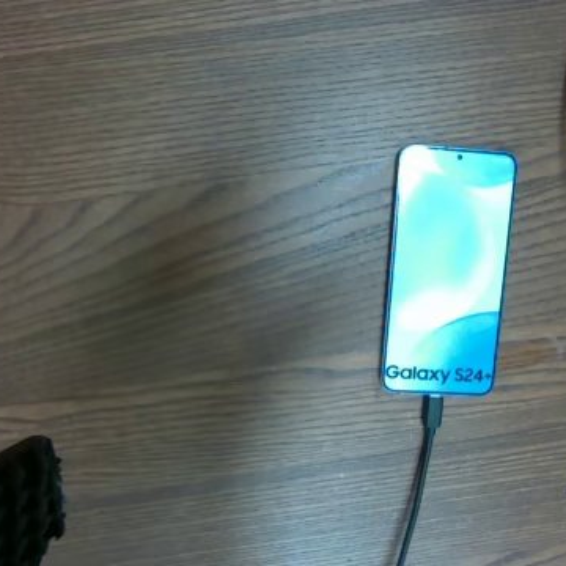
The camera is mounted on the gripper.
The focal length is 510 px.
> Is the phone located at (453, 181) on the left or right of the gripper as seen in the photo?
To line up with the phone located at (453, 181), the gripper must shift right.
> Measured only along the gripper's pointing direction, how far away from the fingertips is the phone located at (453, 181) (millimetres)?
Moving straight along its axis, the tool tip reaches the level of the phone located at (453, 181) after 244 mm.
